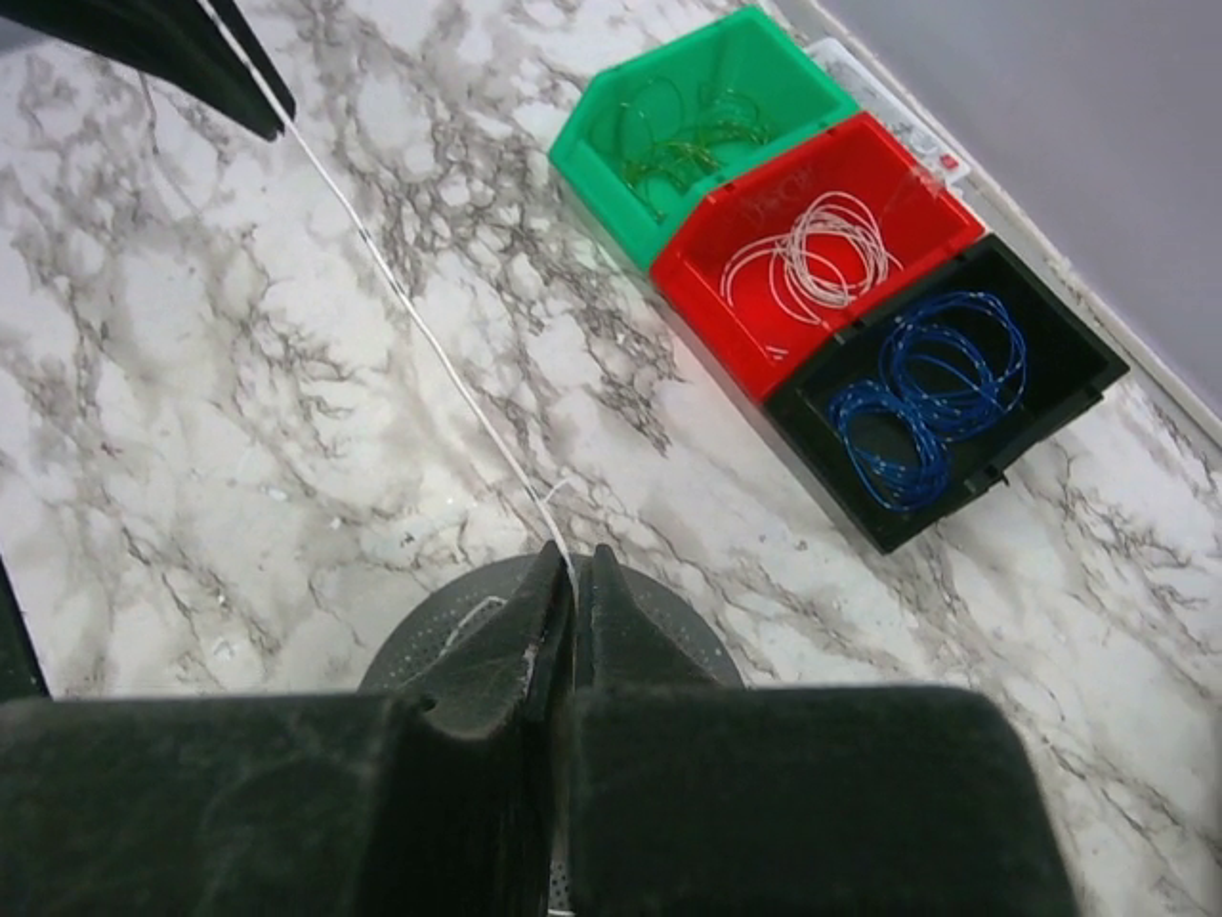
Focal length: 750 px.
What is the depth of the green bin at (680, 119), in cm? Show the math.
Real span ≈ 18.7 cm
Opposite edges: (582, 202), (794, 42)
Span in pixels = √((794 − 582)² + (202 − 42)²) = 266 px
Depth = focal length × real span / span in pixels = 750 × 18.7 / 266 = 52.7 cm
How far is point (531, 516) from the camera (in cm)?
46.9
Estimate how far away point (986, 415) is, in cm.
50.2
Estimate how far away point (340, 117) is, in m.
0.58
